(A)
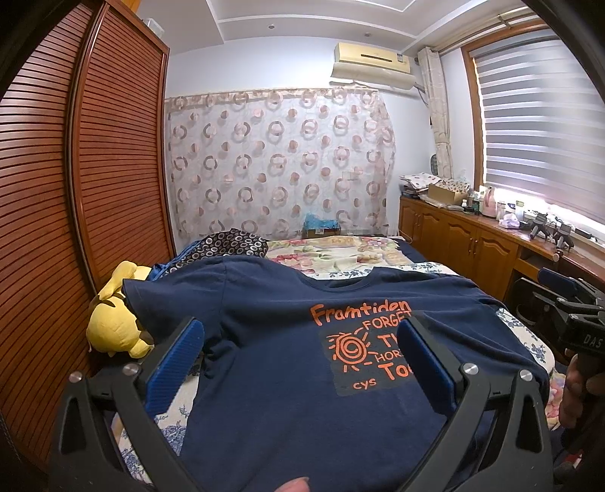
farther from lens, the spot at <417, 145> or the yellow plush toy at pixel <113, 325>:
The spot at <417, 145>.
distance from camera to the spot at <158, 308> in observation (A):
0.28 m.
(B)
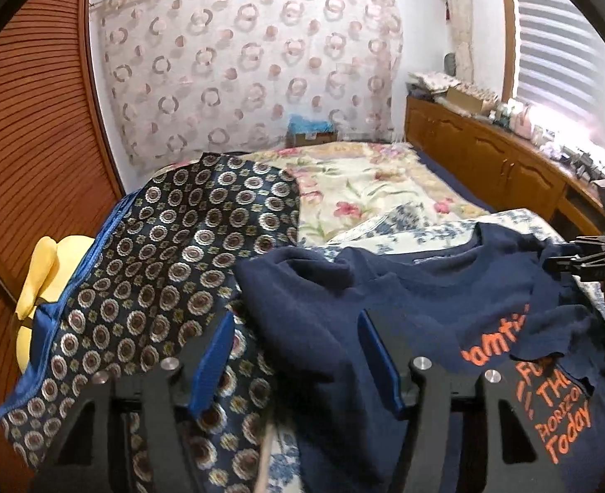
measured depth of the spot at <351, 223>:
0.77 m.
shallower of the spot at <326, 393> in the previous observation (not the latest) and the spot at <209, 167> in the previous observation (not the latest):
The spot at <326, 393> in the previous observation (not the latest).
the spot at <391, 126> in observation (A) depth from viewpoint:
2.00 m.
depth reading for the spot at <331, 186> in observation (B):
0.96 m.
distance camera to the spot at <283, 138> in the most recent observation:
1.84 m.
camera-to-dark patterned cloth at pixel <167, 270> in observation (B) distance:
0.15 m.
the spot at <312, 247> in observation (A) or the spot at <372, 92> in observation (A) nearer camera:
The spot at <312, 247> in observation (A).
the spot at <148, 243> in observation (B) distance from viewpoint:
0.17 m.
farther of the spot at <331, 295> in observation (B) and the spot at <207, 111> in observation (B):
The spot at <207, 111> in observation (B).
